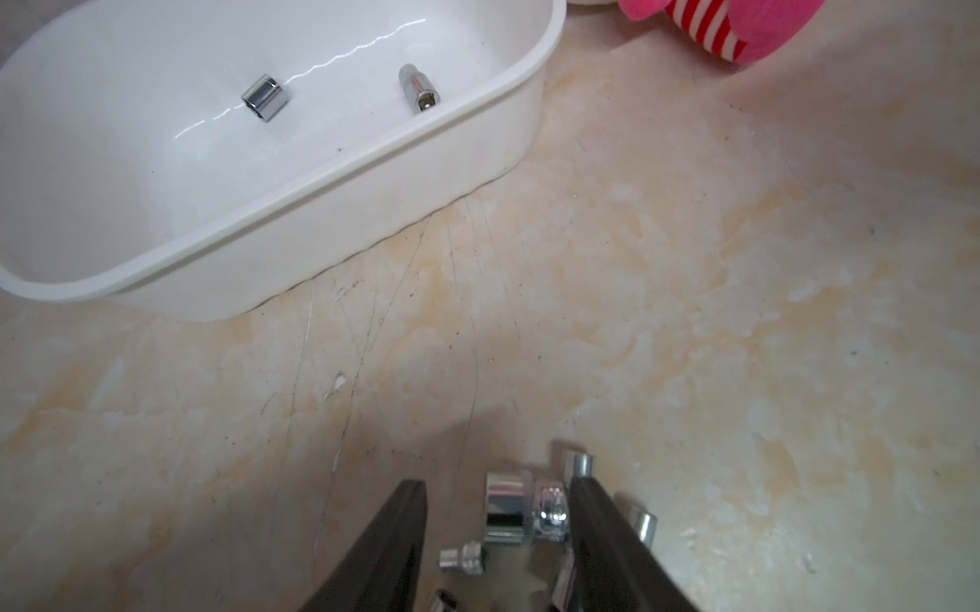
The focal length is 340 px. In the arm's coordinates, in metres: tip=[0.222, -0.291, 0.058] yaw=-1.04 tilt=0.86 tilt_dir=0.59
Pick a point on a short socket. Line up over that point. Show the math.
Short socket: pixel (266, 98)
Going straight down, the gripper lands at: (501, 486)
Error right in the image ≈ -0.145 m
Error up in the image ≈ 0.201 m
Image right, in the arm's axes = (cos(yaw), sin(yaw)) = (cos(-1.04), sin(-1.04)) = (0.506, -0.862)
Image up, in the arm's axes = (-sin(yaw), cos(yaw)) = (0.862, 0.506)
Move = error right · image right + error up · image up = -0.145 · (0.506, -0.862) + 0.201 · (0.862, 0.506) = (0.100, 0.227) m
New position = tip + move = (0.222, -0.291) + (0.100, 0.227) = (0.322, -0.064) m
Length of the move = √(0.100² + 0.227²) = 0.248 m
Lined up to begin with (within 0.02 m)? 0.248 ≥ 0.02, so no
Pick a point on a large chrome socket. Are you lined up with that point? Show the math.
Large chrome socket: pixel (508, 509)
Going straight down, the gripper lands at: (501, 486)
Error right in the image ≈ 0.002 m
Error up in the image ≈ -0.007 m
Image right, in the arm's axes = (cos(yaw), sin(yaw)) = (cos(-1.04), sin(-1.04)) = (0.506, -0.862)
Image up, in the arm's axes = (-sin(yaw), cos(yaw)) = (0.862, 0.506)
Move = error right · image right + error up · image up = 0.002 · (0.506, -0.862) + (-0.007) · (0.862, 0.506) = (-0.005, -0.005) m
New position = tip + move = (0.222, -0.291) + (-0.005, -0.005) = (0.217, -0.296) m
Length of the move = √((-0.005)² + (-0.005)²) = 0.007 m
Lined up (within 0.02 m)? 0.007 < 0.02, so yes
